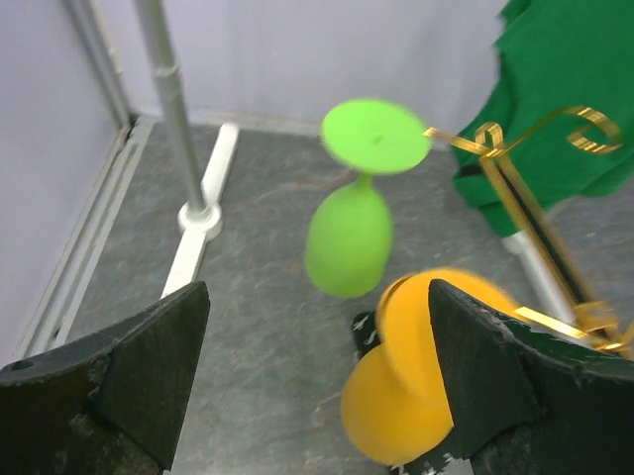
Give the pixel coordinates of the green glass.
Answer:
(349, 242)

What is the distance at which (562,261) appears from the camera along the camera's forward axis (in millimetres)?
235

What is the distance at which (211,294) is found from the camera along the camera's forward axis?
1.640ft

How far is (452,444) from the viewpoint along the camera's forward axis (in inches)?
16.09

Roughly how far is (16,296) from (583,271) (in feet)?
2.548

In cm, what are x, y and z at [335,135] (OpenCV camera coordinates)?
(0.8, -7.0, 26.4)

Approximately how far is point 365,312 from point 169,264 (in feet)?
0.876

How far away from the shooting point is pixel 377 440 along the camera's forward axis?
26.9cm

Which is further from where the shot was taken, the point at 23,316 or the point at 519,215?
the point at 23,316

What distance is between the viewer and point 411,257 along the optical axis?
0.559 metres

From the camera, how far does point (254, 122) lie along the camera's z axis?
0.674 metres

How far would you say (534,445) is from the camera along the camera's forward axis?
0.246 ft

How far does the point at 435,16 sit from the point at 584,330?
45.5 centimetres

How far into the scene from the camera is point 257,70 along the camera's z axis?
59.8 centimetres

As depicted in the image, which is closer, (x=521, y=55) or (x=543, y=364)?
(x=543, y=364)

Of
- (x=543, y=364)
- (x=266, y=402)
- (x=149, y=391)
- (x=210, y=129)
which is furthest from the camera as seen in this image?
(x=210, y=129)

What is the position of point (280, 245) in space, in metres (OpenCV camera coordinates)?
(-0.060, 0.013, 0.550)

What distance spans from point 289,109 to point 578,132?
17.29 inches
